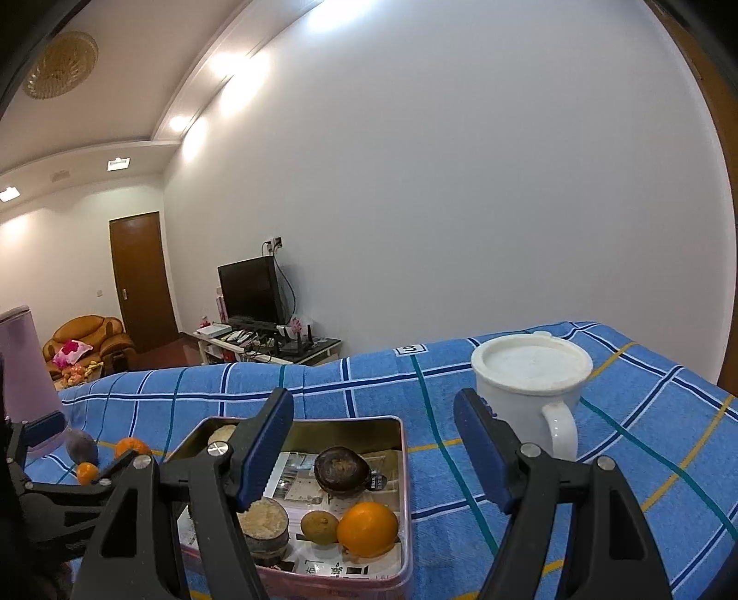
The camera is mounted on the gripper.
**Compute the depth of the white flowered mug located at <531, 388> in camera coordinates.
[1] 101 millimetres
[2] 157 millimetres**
2

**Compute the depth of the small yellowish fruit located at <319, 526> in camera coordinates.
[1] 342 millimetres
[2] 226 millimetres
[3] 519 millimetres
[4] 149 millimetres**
4

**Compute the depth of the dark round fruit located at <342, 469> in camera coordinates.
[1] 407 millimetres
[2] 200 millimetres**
2

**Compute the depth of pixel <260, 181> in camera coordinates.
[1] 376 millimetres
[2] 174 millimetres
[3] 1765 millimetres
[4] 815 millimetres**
3

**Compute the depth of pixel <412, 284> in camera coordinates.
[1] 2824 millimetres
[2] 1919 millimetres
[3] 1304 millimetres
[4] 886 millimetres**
3

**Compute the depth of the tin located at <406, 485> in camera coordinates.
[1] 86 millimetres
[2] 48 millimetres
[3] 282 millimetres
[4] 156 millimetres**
4

